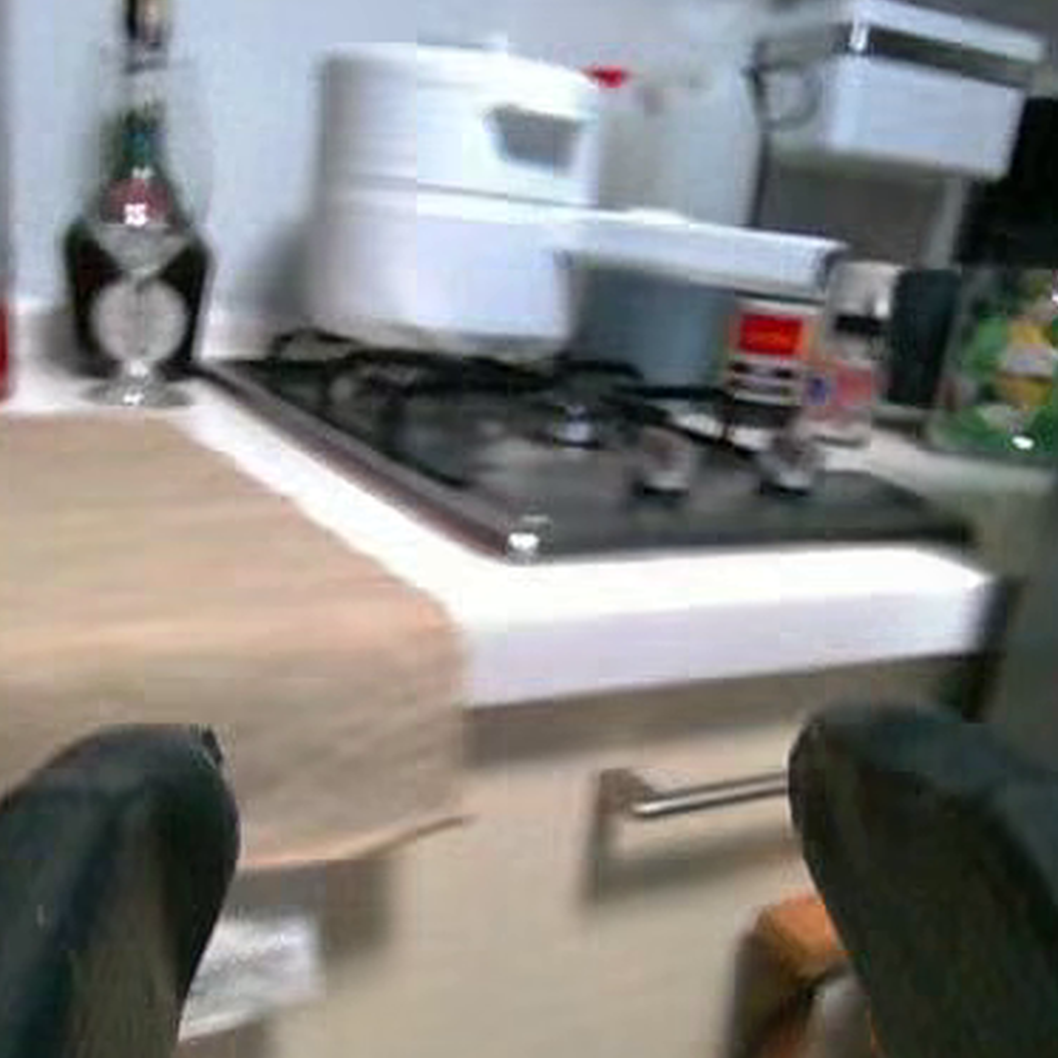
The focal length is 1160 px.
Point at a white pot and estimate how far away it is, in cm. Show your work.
Location: (432, 222)
Opposite edges: (565, 339), (589, 82)
Size in pixels = sqrt((589 - 565)**2 + (339 - 82)**2) = 258 px
True size ~ 15.6 cm
Depth = focal length * true size / size in pixels = 1160 * 15.6 / 258 = 70.1 cm
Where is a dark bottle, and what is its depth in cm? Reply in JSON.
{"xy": [92, 270], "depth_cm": 74.3}
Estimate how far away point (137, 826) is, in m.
0.078
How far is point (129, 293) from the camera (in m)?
0.725
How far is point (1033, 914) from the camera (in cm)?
6.8
